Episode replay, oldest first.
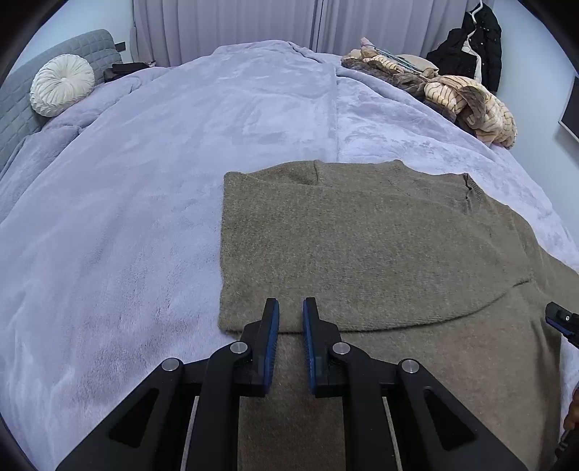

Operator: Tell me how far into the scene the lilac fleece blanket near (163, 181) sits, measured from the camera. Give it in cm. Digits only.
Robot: 19.7
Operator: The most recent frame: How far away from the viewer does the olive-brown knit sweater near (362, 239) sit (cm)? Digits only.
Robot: 17.1
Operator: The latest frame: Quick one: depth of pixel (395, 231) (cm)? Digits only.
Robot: 17.5
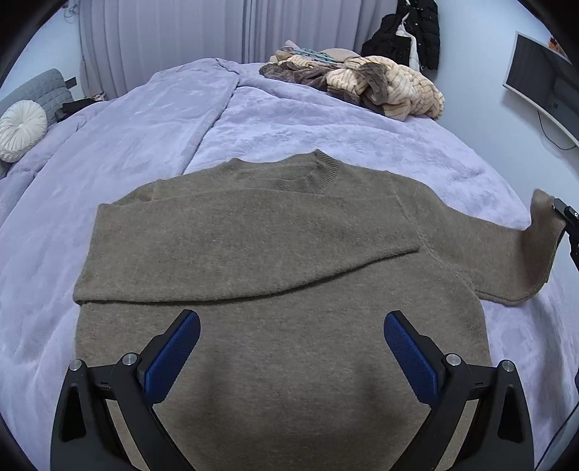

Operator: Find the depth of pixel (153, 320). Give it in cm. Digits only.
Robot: 15.5
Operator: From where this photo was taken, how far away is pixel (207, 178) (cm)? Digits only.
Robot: 26.1
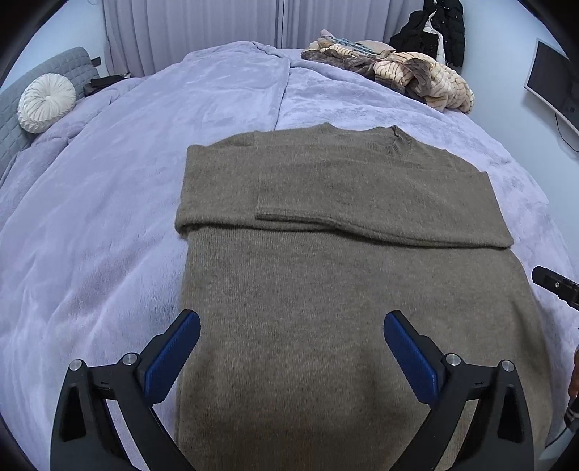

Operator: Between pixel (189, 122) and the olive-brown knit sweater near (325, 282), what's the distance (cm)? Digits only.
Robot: 33.6
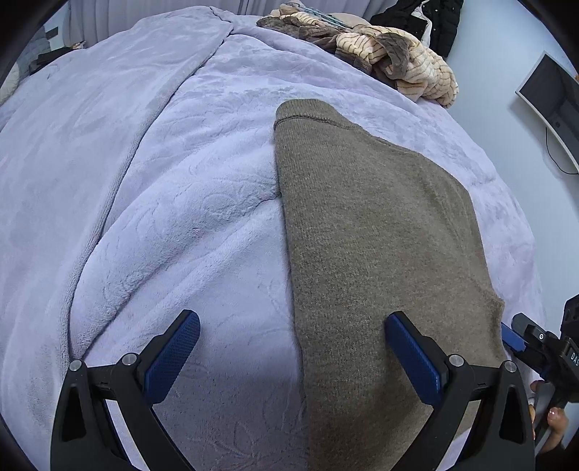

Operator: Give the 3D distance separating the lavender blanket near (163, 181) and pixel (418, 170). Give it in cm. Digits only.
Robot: 23.6
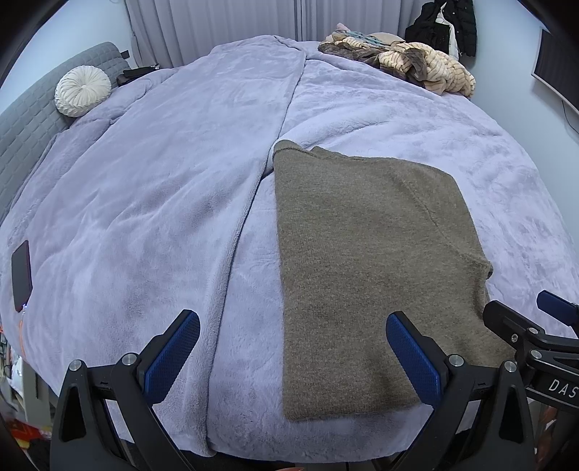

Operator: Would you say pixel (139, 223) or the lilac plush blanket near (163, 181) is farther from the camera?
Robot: lilac plush blanket near (163, 181)
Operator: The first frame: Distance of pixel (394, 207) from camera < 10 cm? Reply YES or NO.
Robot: NO.
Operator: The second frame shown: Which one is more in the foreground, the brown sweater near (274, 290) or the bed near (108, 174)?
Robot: brown sweater
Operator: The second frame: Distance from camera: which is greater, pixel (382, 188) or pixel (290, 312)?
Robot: pixel (382, 188)
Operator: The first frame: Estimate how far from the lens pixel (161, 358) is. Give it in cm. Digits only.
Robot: 11.7
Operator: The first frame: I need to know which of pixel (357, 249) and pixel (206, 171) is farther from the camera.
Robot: pixel (206, 171)
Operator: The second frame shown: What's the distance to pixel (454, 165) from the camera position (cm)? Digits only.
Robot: 32.1
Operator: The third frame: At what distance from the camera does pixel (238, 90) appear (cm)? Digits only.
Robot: 39.8
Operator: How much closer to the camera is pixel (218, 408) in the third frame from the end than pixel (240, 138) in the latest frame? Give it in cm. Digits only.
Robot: 23.3
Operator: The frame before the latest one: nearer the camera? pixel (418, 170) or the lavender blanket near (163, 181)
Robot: lavender blanket near (163, 181)
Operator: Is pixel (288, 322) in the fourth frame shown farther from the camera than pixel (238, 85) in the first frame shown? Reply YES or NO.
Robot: NO.
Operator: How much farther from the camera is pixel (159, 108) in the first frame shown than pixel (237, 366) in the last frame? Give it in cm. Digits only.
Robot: 12.8
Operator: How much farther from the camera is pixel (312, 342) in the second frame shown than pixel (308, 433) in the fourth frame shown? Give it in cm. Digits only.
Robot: 5.7
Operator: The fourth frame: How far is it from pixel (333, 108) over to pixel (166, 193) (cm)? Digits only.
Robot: 17.4
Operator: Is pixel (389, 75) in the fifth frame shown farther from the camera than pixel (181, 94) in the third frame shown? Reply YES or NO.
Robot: YES.
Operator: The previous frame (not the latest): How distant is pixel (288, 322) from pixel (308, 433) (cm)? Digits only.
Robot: 7.7
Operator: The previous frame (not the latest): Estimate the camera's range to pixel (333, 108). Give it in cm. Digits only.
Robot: 19.0
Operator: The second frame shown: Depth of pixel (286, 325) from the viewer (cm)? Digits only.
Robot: 16.9
